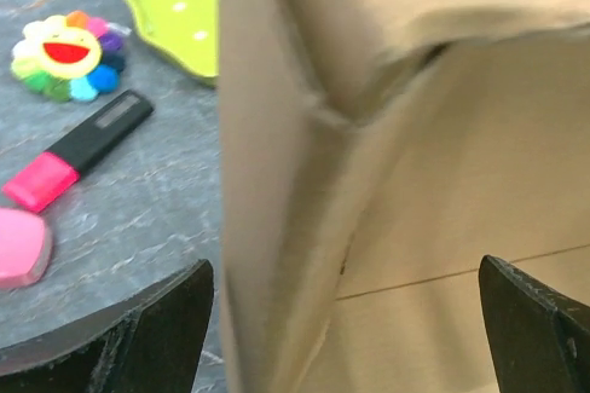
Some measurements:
Q1. If the camera pans steadily, which direction, left or right, keeps the box at (463, 131) in view the longest?
A1. right

Q2. Scanning this image right to left, as in Arabic, would you reach the pink eraser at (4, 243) before or after the centre?
A2. after

Q3. If a tag for the gripper must sit beside it facing the pink eraser, should it go on the gripper's left or right side?
A3. left

